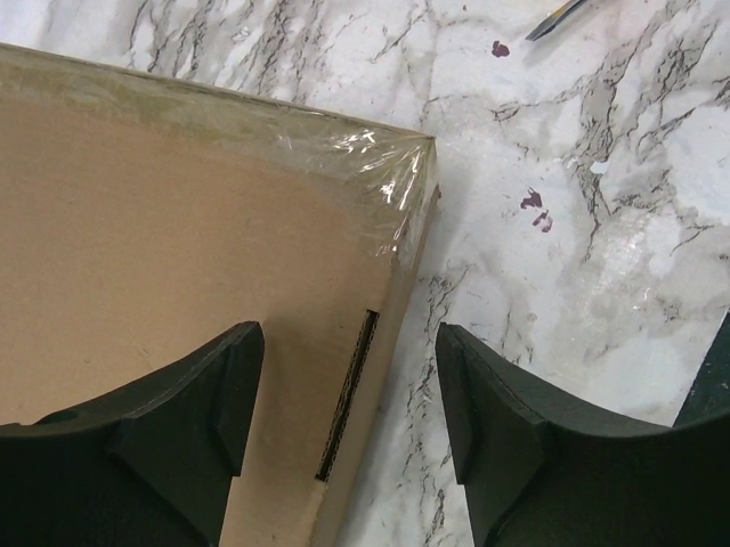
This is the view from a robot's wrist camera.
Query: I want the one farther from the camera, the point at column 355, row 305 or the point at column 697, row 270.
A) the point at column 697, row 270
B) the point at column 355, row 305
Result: A
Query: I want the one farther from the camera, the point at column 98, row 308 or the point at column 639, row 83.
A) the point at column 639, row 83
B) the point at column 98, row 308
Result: A
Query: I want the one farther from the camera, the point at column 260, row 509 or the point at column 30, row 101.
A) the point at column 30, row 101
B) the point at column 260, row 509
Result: A
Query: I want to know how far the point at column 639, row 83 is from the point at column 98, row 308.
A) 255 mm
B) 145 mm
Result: A
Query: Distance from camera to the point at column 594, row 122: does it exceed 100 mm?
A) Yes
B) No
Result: A
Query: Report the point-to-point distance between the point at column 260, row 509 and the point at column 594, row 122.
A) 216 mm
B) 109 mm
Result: A
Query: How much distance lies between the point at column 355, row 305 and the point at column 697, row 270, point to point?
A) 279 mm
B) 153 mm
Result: B
